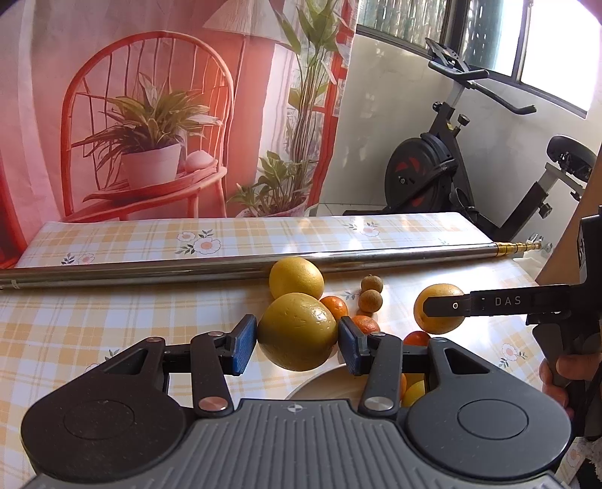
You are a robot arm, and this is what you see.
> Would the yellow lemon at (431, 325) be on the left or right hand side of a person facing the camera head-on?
left
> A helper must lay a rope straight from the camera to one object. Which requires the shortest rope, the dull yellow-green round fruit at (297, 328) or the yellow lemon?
the dull yellow-green round fruit
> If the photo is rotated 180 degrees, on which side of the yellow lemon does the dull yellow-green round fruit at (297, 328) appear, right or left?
right
